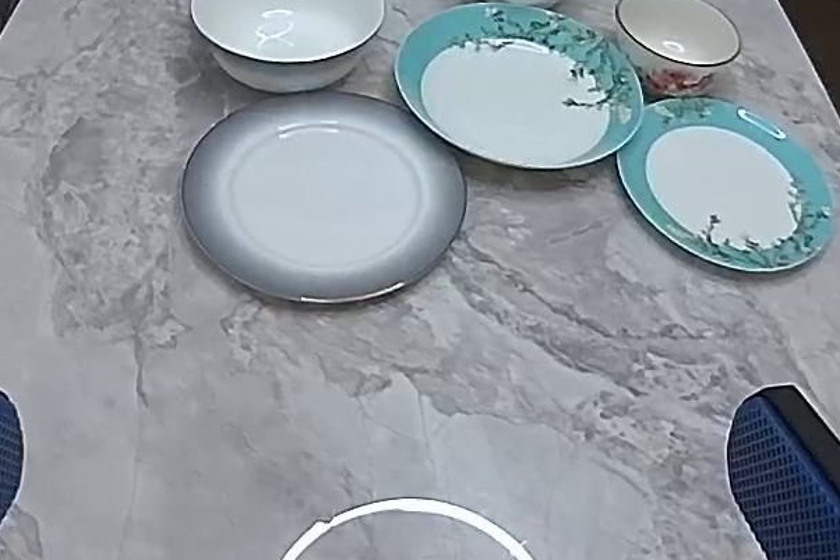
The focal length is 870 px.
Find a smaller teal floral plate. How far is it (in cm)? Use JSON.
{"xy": [705, 169], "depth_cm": 68.8}
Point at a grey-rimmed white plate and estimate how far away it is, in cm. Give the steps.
Location: (317, 194)
Edge pixels: (182, 197), (465, 197)
Span in pixels = 465 - 182 = 283 px
Physical span ≈ 21.2 cm
Distance = focal length · physical span / span in pixels = 870 · 21.2 / 283 = 65.2 cm
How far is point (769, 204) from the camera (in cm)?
67.5
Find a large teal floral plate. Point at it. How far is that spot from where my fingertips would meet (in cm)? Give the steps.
Where the fingertips would meet: pixel (370, 376), depth ≈ 13.1 cm
Large teal floral plate: pixel (519, 88), depth ≈ 74.6 cm
Forward = object depth - fingertip depth = 74.6 - 13.1 = 61.5 cm
Right of the fingertips ≈ 12.9 cm
Down from the fingertips ≈ -8.9 cm
Distance = √(forward² + right² + down²) = √(61.5² + 12.9² + (-8.9)²) = 63.5 cm
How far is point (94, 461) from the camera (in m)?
0.487
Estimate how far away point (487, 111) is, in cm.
72.3
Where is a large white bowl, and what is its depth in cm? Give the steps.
Location: (286, 18)
Edge pixels: (194, 22), (381, 22)
Span in pixels = 381 - 194 = 187 px
Physical span ≈ 16.3 cm
Distance = focal length · physical span / span in pixels = 870 · 16.3 / 187 = 75.8 cm
